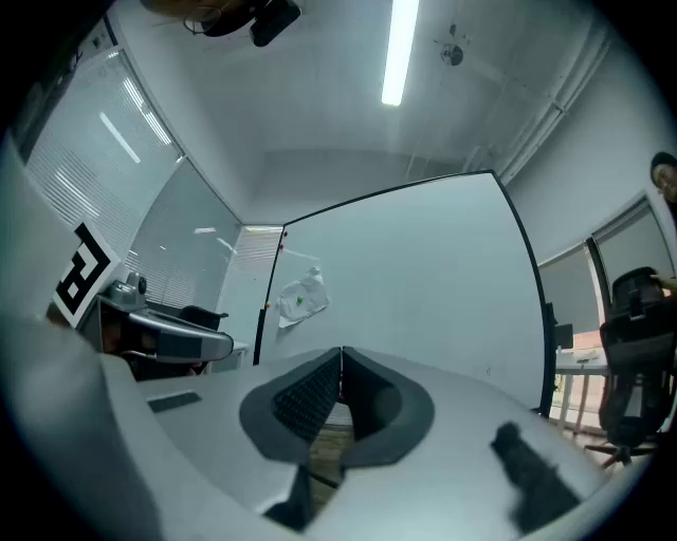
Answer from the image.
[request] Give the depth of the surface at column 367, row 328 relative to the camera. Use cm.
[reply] 54.2
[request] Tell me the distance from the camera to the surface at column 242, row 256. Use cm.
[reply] 207.5
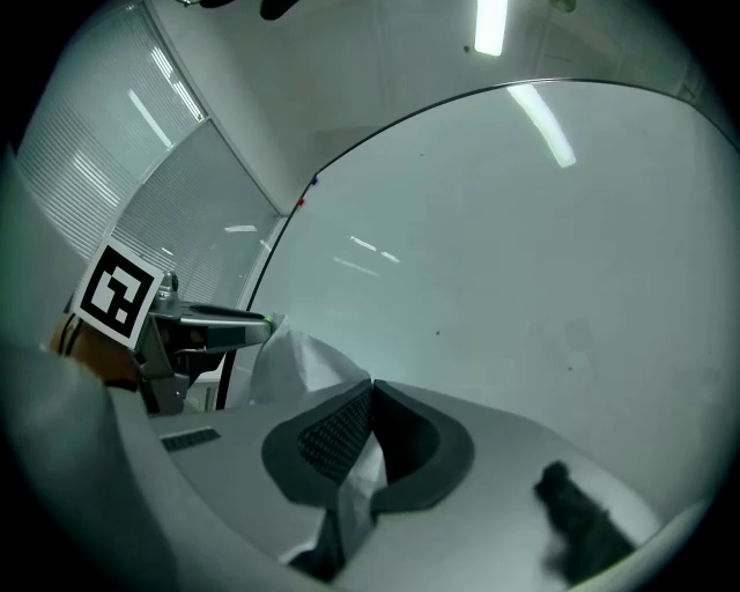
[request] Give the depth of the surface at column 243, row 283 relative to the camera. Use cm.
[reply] 158.7
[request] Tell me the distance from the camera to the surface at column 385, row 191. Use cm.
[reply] 22.0
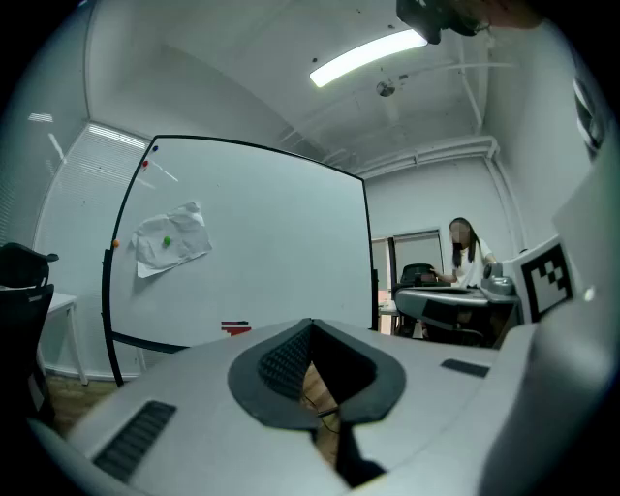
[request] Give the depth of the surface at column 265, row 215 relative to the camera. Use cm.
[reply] 57.5
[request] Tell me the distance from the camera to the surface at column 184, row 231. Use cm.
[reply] 43.5
